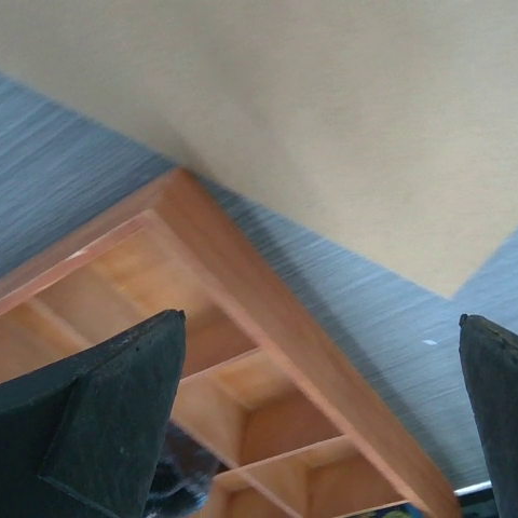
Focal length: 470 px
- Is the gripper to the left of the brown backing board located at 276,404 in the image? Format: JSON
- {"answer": false}
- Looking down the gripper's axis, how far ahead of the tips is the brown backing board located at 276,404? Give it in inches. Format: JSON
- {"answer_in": 2.0}
